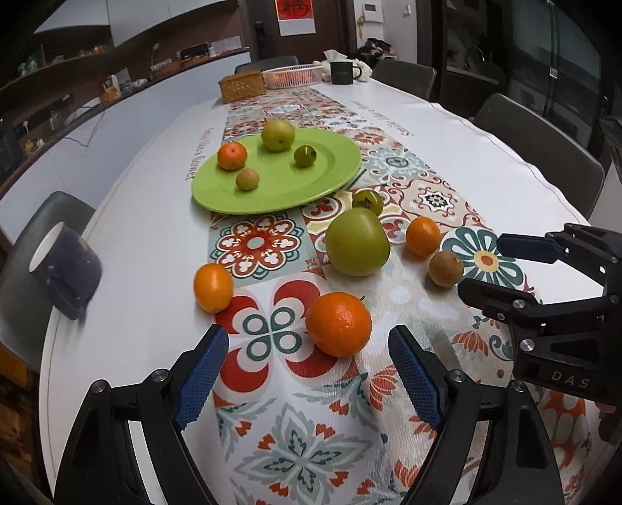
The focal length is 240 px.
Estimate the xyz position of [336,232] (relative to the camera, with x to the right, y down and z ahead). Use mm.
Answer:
(19, -22, 162)

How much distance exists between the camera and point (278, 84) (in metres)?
0.72

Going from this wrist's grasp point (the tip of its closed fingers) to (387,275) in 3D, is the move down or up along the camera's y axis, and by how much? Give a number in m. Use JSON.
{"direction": "up", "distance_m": 0.026}

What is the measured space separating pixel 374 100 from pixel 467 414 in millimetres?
701

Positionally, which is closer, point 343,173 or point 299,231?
point 299,231

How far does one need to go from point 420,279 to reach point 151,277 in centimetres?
25.4

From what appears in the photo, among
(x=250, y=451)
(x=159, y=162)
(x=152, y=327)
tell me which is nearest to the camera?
(x=250, y=451)

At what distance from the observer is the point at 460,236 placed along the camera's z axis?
19.9 cm

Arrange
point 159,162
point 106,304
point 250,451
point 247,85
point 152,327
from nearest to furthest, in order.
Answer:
point 250,451 → point 152,327 → point 106,304 → point 159,162 → point 247,85

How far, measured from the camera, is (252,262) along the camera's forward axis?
20.5cm

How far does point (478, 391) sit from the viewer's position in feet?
0.19

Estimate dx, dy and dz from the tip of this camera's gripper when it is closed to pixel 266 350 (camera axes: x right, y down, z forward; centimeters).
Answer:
(-2.8, 2.4, 2.5)

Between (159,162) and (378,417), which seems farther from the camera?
(159,162)

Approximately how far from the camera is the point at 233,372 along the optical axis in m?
0.15

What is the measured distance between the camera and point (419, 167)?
280 millimetres

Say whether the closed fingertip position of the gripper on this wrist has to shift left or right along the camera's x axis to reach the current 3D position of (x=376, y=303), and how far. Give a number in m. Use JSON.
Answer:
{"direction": "right", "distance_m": 0.050}

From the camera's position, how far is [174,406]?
61 millimetres

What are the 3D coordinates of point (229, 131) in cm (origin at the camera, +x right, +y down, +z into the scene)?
(-17.4, -29.3, 44.9)

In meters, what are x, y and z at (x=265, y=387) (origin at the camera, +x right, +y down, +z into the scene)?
(-0.028, 0.080, 0.140)

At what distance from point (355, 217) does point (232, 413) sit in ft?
0.51

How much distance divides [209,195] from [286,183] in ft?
0.30

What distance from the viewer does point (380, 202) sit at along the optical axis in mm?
210

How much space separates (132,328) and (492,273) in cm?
33.4

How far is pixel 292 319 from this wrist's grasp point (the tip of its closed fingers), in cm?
4.0

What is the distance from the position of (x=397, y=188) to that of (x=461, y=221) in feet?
0.27

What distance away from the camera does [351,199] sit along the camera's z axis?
9.69 inches

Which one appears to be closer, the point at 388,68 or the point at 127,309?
the point at 127,309
